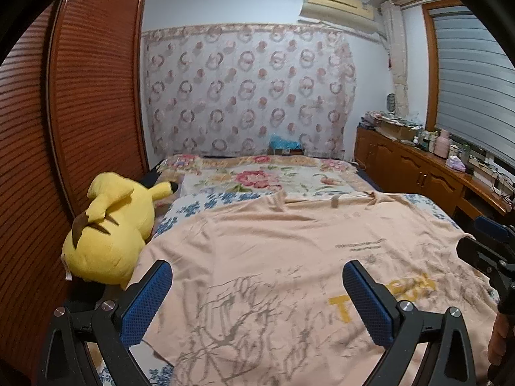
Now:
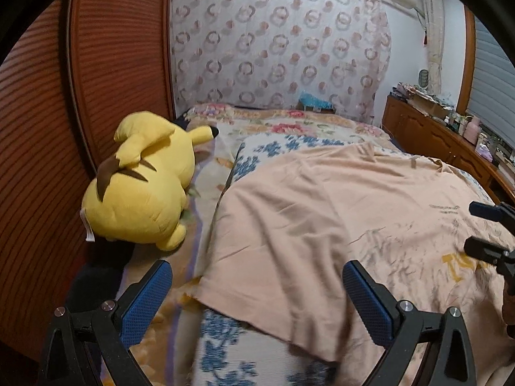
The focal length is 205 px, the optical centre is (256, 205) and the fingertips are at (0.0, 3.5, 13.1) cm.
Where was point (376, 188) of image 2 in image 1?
[272, 237]
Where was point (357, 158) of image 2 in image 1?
[266, 209]
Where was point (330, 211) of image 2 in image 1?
[211, 261]
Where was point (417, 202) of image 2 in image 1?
[317, 245]
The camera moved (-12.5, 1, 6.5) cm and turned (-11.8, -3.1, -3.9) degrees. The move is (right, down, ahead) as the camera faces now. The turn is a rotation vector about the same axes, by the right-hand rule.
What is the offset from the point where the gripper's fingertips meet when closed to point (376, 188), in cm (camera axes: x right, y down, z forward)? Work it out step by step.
In image 1: (272, 237)
Lens distortion: too large to triangulate
Depth by eye ≈ 24.1 cm
Right of the camera ≈ 16.2 cm
Down from the camera ≈ -2.3 cm
Offset = (right, down, depth) - fingertips = (16.2, -2.3, 24.1) - (0.0, 3.5, 13.1) = (16.2, -5.8, 11.0) cm
If I closed now, would that point be between the fingertips? no
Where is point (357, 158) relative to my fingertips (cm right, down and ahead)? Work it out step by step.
In image 1: (266, 209)
Lens distortion: too large to triangulate
Depth by eye ≈ 30.1 cm
Right of the camera ≈ 16.6 cm
Down from the camera ≈ -7.9 cm
Offset = (right, down, depth) - fingertips = (16.6, -7.9, 30.1) - (0.0, 3.5, 13.1) = (16.6, -11.4, 17.0) cm
If I closed now, would that point be between the fingertips? no
